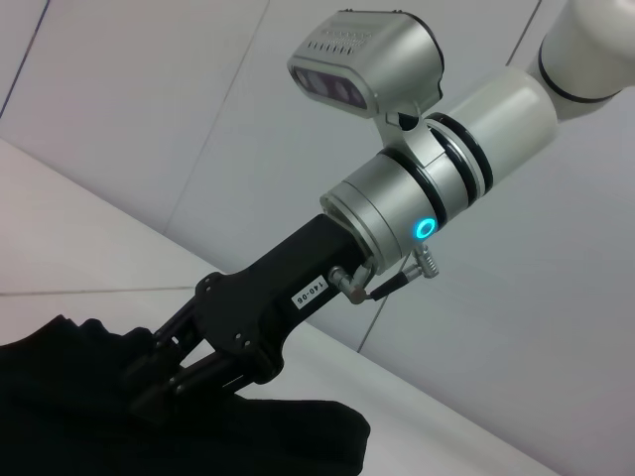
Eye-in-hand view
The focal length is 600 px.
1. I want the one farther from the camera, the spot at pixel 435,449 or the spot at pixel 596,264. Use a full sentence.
Of the spot at pixel 435,449 and the spot at pixel 596,264, the more remote from the camera is the spot at pixel 596,264.
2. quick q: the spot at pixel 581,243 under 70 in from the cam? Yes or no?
Yes.
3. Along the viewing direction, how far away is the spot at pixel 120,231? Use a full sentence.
The range from the camera to the spot at pixel 120,231 is 34.1 in.
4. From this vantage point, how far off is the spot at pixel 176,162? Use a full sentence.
The spot at pixel 176,162 is at a depth of 38.7 in.
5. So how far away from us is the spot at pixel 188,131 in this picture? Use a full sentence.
The spot at pixel 188,131 is at a depth of 38.4 in.
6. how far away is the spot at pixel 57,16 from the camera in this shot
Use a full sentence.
The camera sees the spot at pixel 57,16 at a depth of 40.6 in.
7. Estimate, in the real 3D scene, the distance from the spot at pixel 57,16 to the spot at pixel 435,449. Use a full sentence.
Measured in 3D, the distance from the spot at pixel 57,16 to the spot at pixel 435,449 is 35.8 in.
